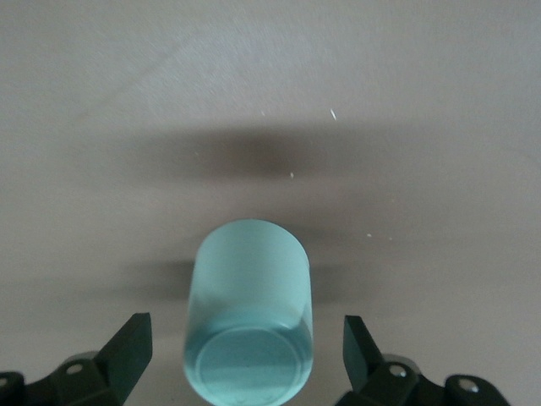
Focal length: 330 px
the spot at (403,233) z-depth: 21 centimeters.
distance from the spot at (491,124) to the spot at (171,180): 19 centimeters.
Euclidean distance the spot at (25,266) to the spot at (119,191): 8 centimeters.
the spot at (25,266) depth: 21 centimeters.
viewer distance to the spot at (491,124): 19 centimeters.
